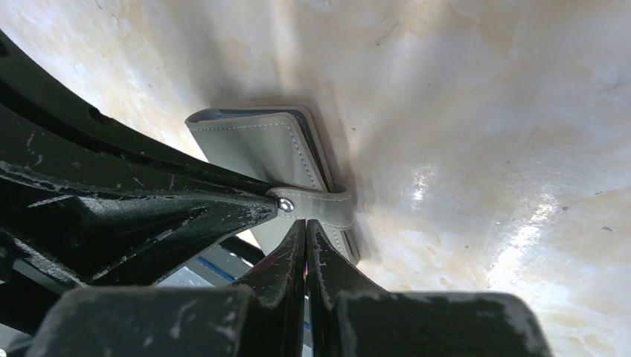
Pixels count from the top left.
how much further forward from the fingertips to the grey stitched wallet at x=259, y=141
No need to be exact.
1 inch.
